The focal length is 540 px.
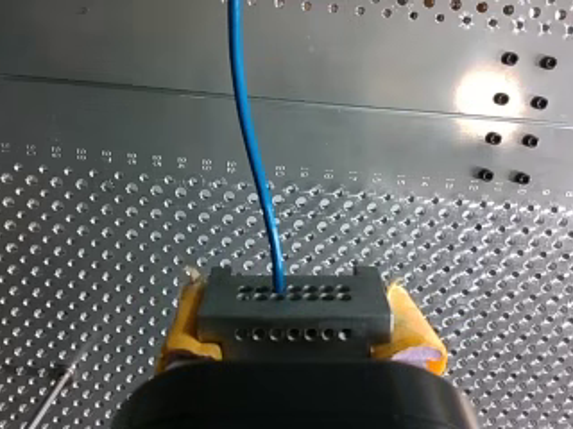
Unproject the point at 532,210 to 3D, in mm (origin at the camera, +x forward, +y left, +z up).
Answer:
(452, -205, 4)

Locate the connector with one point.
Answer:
(294, 310)

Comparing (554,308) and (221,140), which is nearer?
(221,140)

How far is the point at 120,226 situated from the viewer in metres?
0.45

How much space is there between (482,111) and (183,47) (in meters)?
0.24

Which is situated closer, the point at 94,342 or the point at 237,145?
the point at 237,145

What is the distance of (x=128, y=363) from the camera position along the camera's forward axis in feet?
1.60

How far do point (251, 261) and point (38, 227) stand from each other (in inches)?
7.09

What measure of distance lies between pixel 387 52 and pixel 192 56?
0.487 feet

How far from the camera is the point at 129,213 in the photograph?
1.476 ft

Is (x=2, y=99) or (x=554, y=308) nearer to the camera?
(x=2, y=99)

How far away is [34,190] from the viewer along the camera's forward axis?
1.451 ft

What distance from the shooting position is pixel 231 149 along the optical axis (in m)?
0.43

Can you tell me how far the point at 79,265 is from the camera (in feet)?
1.51

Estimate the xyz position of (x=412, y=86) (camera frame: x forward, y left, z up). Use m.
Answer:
(0.422, -0.098, 0.099)

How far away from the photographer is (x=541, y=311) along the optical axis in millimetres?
480

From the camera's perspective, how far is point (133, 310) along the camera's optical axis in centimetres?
47.4

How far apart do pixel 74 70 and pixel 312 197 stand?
209 mm
